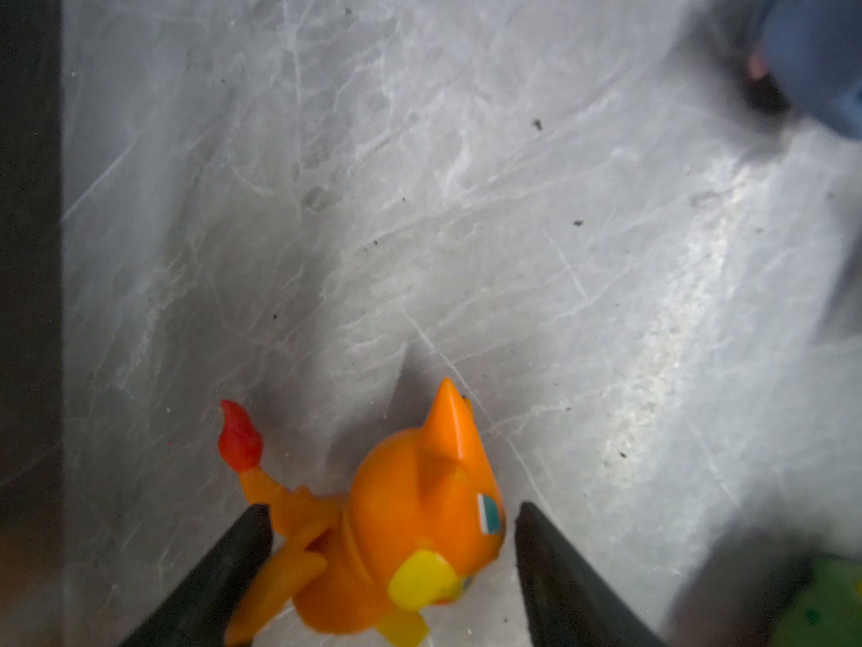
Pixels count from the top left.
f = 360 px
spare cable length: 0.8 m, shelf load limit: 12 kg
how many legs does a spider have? A spider has eight legs.
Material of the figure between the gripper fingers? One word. Plastic
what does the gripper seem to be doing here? It looks like it's lining up to grasp a small toy figure between its fingers.
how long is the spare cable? 0.8 m
How big is the gap between the gripper tips and the glossy orange plastic dragon @ column 408, row 543? In cm, please. 1.5
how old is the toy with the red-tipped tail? Can't tell from a photo.
